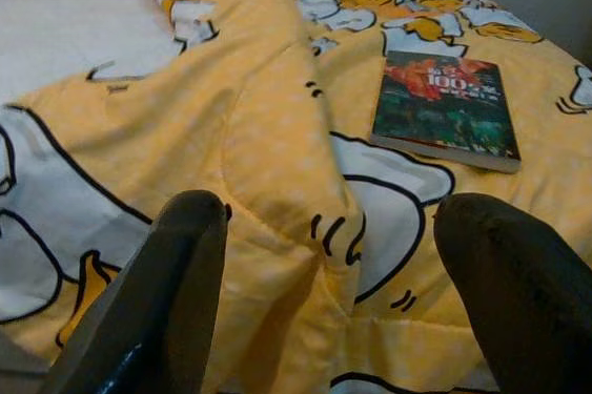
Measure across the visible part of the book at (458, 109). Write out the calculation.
Physical span: about 13.6 cm
Endpoints: (380, 93), (510, 120)
Span in pixels = sqrt((510 - 380)^2 + (120 - 93)^2) = 133 px
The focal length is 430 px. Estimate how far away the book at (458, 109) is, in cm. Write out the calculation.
Distance = focal length * physical span / span in pixels = 430 * 13.6 / 133 = 44.0 cm
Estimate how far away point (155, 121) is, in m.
0.395
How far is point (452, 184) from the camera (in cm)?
38.3
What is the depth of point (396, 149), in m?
0.399
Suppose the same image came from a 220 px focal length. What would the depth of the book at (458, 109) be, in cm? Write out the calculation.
Distance = focal length * physical span / span in pixels = 220 * 13.6 / 133 = 22.5 cm
